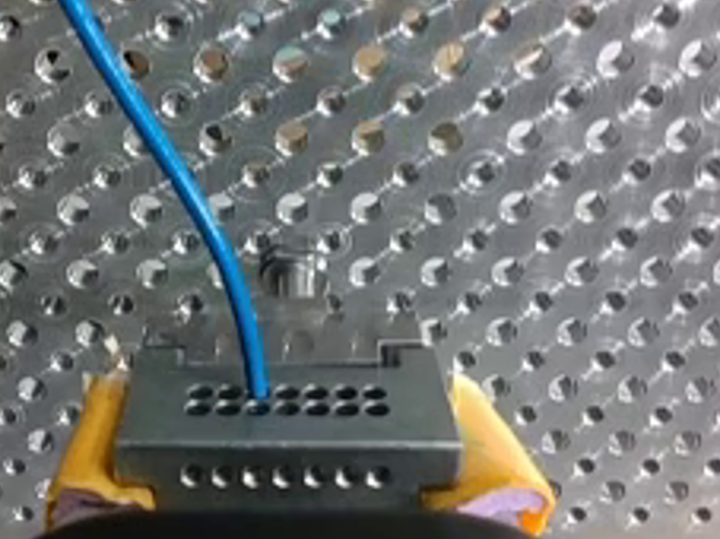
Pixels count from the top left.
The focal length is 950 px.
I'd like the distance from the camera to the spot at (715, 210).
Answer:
27 cm
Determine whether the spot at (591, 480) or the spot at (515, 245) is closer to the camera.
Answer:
the spot at (515, 245)
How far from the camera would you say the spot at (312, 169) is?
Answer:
26 cm
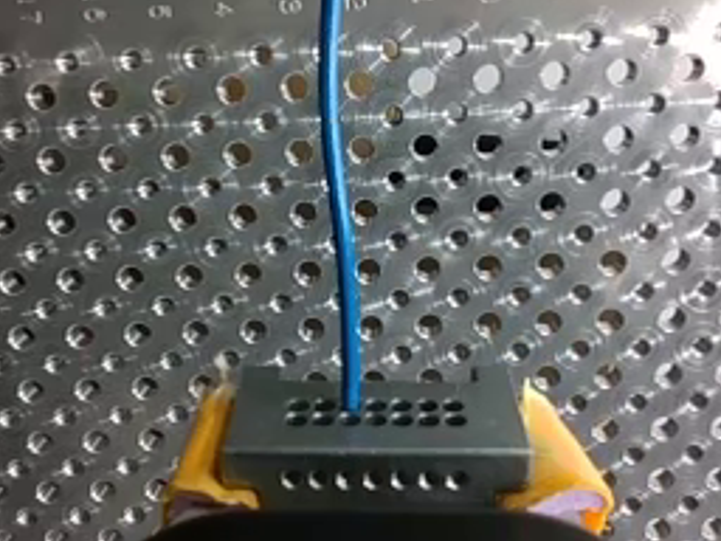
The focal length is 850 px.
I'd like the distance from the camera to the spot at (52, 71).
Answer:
27 cm
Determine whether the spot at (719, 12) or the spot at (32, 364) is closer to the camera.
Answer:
the spot at (719, 12)
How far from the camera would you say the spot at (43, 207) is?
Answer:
28 cm
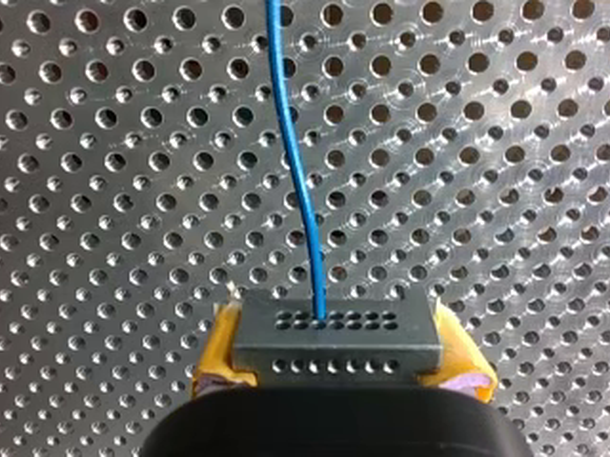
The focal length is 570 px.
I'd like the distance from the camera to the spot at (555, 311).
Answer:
29 cm
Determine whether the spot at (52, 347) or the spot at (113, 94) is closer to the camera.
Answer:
the spot at (113, 94)
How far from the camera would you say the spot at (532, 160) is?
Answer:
26 cm
